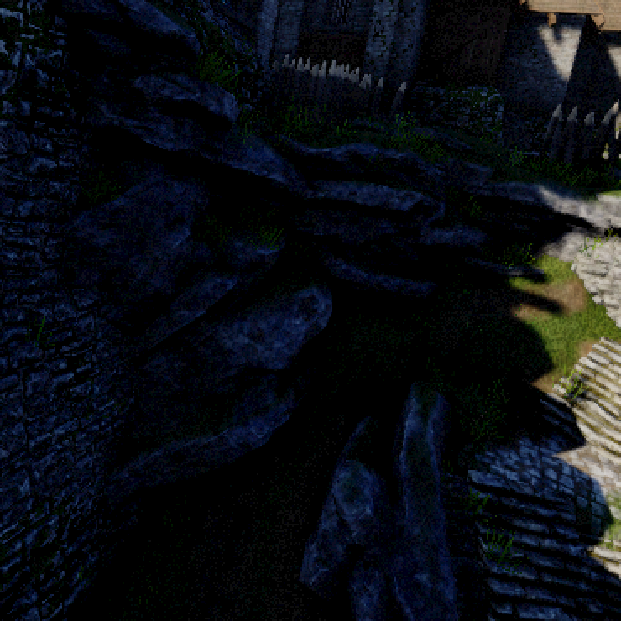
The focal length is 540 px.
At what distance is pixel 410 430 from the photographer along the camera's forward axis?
12.6 metres

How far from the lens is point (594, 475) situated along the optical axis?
556 inches

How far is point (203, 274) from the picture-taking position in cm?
1228

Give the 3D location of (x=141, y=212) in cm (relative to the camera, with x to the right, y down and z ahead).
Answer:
(-354, -205, 1056)

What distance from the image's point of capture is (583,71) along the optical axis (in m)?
26.3

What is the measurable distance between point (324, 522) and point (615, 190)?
1372cm

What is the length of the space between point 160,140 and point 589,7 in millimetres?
21757

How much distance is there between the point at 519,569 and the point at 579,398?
19.7ft

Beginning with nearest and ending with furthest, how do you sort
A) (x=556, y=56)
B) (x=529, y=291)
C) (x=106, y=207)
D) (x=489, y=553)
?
(x=106, y=207) → (x=489, y=553) → (x=529, y=291) → (x=556, y=56)

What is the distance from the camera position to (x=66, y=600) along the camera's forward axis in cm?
1147

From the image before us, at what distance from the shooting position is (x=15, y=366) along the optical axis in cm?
916

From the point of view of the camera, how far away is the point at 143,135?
31.3ft

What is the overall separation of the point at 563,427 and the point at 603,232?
253 inches

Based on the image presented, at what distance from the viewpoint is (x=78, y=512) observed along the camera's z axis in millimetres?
11435

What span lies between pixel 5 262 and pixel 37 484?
14.7ft

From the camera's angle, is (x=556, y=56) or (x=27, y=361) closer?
(x=27, y=361)

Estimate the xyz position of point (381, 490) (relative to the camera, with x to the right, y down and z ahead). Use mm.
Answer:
(1314, 3574, 11897)

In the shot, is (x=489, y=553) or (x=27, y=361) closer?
(x=27, y=361)

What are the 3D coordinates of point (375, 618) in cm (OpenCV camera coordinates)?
(105, 564, 1119)

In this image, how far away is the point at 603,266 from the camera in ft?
58.7

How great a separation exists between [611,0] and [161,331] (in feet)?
88.1

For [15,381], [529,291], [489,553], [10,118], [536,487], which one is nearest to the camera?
[10,118]
